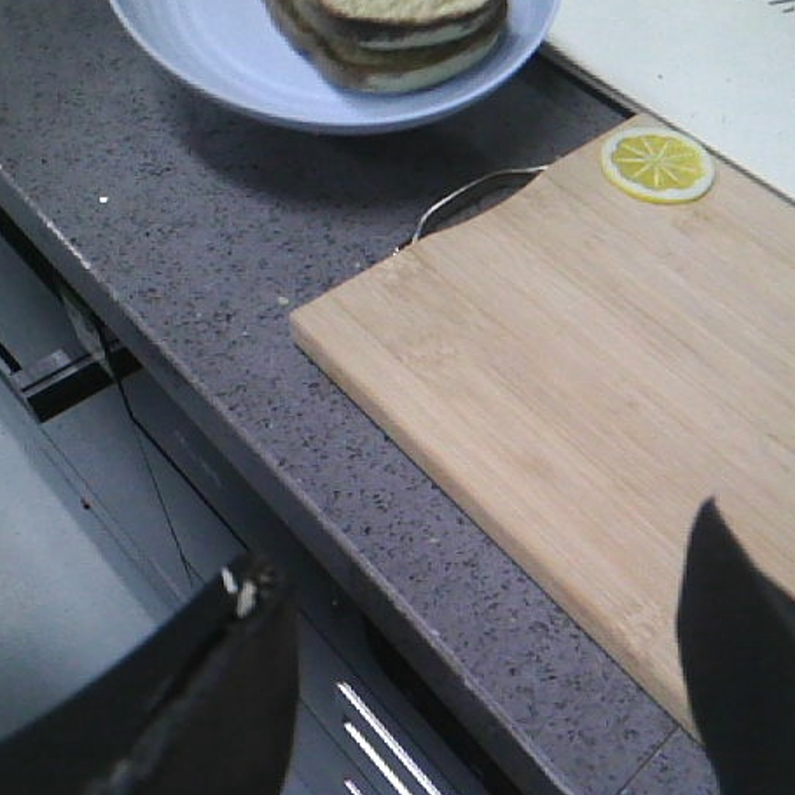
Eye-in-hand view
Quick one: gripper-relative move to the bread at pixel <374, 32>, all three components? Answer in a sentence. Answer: Shift 1.9 in to the left, 3.1 in up and 13.7 in forward.
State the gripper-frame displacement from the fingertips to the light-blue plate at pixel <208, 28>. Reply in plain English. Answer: 5.8 in to the left, 3.2 in up and 16.2 in forward, gripper frame.
